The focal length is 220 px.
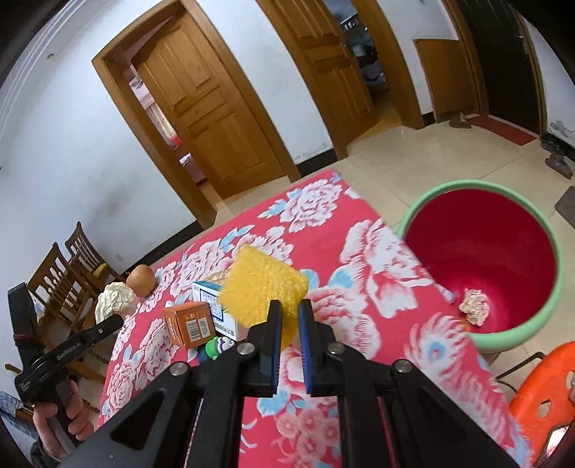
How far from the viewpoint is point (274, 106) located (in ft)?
4.528

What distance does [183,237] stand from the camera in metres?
1.938

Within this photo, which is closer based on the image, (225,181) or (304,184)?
(304,184)

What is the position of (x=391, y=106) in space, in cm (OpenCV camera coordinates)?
(139.9, -195.6, 229.3)

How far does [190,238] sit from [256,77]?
4.957 ft

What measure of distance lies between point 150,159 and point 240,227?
1.612 metres

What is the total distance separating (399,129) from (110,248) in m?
3.232

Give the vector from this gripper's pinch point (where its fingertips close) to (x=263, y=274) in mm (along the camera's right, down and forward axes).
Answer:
(-17, -21, 12)

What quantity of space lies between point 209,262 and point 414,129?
218.5 cm

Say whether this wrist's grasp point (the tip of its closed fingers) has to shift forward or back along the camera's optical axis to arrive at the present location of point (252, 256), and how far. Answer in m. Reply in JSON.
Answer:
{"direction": "forward", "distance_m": 0.021}

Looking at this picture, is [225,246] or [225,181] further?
[225,181]

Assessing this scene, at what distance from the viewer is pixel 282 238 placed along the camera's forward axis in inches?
12.58

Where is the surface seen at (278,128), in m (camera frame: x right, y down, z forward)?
(-0.076, -0.925, 1.495)

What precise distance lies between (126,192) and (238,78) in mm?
1345

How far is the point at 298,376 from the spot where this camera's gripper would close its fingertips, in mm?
81

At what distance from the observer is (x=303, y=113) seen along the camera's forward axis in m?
1.445

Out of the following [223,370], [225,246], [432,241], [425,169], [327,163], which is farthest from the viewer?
[327,163]

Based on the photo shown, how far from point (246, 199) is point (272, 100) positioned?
91.7 centimetres

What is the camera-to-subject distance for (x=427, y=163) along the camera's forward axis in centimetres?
118.0

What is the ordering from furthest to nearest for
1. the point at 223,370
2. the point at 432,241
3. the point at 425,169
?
the point at 425,169, the point at 432,241, the point at 223,370

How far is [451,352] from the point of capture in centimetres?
12.0

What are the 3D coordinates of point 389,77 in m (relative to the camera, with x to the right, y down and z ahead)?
(0.951, -1.640, 1.447)

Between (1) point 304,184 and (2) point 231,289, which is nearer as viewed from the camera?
(2) point 231,289

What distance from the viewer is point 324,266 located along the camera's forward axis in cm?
24.5

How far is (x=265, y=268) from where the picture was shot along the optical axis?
144mm

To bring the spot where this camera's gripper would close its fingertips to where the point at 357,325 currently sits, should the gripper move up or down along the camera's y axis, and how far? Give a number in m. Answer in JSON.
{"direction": "down", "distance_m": 0.029}

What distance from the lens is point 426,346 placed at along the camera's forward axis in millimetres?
135
